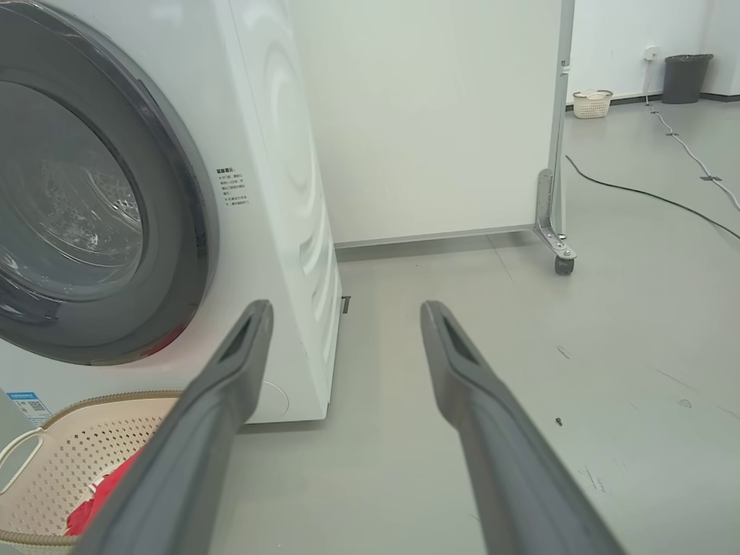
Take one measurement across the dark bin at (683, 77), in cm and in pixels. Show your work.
Physical span ≈ 20.7 cm
Endpoints: (664, 76), (703, 80)
Span in pixels = √((703 − 664)² + (80 − 76)²) = 39 px
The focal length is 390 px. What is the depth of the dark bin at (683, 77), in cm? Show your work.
Depth = focal length × physical span / span in pixels = 390 × 20.7 / 39 = 207.0 cm
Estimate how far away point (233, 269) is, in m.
0.48
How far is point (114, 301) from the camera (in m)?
0.51
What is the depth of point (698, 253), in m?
0.88
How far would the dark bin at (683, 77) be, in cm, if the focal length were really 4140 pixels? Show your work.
Depth = focal length × physical span / span in pixels = 4140 × 20.7 / 39 = 2197.4 cm
